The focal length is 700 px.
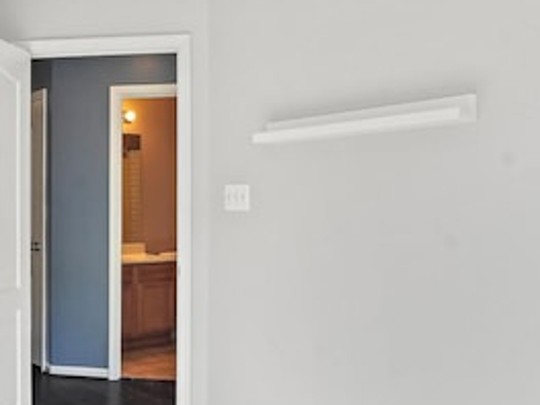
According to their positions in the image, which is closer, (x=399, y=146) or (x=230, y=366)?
(x=399, y=146)

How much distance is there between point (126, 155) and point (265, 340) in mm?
3473

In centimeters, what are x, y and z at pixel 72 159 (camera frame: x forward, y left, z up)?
(507, 147, 32)

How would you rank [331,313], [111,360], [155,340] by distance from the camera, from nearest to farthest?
[331,313]
[111,360]
[155,340]

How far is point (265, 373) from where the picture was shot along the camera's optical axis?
3252 millimetres

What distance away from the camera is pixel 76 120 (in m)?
5.07

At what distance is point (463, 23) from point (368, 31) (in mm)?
395

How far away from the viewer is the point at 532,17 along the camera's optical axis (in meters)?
2.41

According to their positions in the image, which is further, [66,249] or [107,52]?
[66,249]

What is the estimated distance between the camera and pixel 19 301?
134 inches

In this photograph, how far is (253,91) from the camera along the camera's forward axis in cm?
332

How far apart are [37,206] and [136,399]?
1.70 metres

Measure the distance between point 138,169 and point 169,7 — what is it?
2991 mm

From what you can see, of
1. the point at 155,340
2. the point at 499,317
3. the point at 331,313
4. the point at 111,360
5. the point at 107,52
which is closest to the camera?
the point at 499,317

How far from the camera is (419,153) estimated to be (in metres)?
2.70

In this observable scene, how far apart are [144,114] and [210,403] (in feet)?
11.7

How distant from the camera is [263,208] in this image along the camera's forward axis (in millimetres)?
3263

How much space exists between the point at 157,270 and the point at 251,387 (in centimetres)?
275

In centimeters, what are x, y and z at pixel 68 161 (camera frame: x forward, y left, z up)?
(507, 150, 31)

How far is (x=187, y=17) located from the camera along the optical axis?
11.6ft

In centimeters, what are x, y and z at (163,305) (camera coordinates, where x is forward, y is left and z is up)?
(597, 93, -89)

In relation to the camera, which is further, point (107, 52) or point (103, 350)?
point (103, 350)

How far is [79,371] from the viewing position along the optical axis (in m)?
5.01
